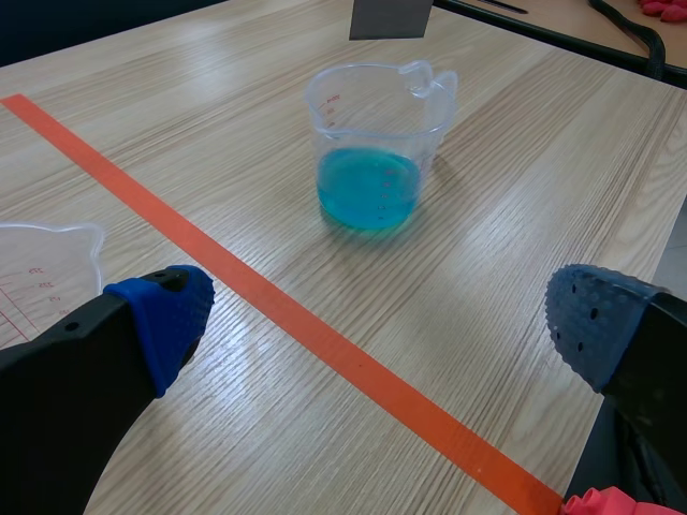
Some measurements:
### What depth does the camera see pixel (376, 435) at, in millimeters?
213 millimeters

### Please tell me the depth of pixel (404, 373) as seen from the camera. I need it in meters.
0.236 meters

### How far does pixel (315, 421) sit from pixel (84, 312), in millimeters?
156 millimeters

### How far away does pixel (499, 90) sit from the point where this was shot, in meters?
0.464 meters

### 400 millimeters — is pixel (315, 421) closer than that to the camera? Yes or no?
Yes

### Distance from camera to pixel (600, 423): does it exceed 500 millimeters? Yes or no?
No

